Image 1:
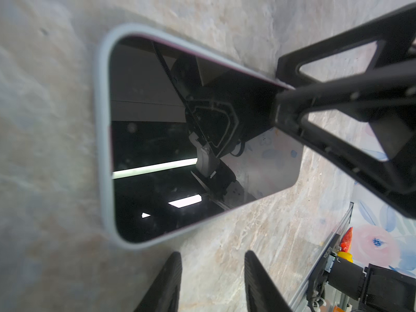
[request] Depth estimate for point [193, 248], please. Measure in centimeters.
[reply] 10.4 centimeters
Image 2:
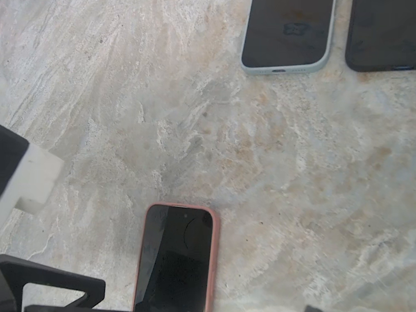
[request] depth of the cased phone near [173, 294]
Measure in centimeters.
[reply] 23.1 centimeters
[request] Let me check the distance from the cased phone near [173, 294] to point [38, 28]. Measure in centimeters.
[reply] 46.2 centimeters
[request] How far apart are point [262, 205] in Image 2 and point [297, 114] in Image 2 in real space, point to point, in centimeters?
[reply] 7.6 centimeters
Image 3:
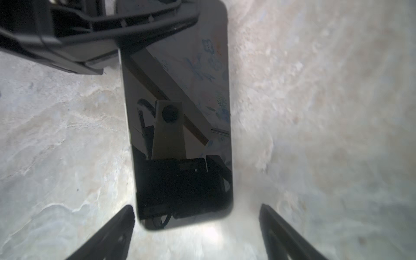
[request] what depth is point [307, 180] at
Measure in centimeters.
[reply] 10.5 centimeters
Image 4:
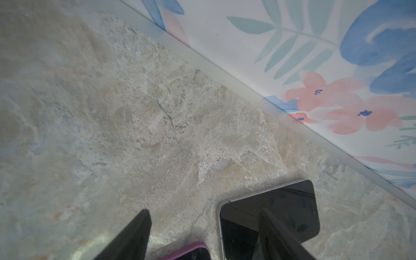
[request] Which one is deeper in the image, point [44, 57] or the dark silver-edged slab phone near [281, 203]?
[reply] the dark silver-edged slab phone near [281, 203]
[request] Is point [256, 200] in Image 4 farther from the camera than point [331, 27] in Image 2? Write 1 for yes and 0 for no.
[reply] 0
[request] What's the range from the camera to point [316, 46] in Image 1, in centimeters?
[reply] 11.4 centimeters
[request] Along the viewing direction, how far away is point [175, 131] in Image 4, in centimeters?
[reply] 15.2 centimeters
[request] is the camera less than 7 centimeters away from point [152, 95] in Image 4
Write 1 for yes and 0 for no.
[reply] 0
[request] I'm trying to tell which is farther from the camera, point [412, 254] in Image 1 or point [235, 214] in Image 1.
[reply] point [412, 254] in Image 1
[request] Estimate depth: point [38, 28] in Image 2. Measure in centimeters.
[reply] 44.9 centimeters
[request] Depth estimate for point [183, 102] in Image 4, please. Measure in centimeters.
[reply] 15.9 centimeters
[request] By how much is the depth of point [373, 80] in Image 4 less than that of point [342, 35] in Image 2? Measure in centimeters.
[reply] 9.6 centimeters
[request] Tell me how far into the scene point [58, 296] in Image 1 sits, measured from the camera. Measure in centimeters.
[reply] 6.2 centimeters
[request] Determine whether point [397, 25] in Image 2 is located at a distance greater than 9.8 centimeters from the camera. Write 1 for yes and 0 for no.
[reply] 1
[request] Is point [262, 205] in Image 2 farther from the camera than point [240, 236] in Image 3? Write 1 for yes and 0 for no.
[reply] 1
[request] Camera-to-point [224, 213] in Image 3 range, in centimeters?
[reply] 11.1 centimeters
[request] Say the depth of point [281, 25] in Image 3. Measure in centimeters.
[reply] 10.5 centimeters
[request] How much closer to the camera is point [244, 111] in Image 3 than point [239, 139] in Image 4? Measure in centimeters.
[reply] 6.6 centimeters
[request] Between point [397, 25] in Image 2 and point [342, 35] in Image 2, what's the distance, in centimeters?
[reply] 3.6 centimeters
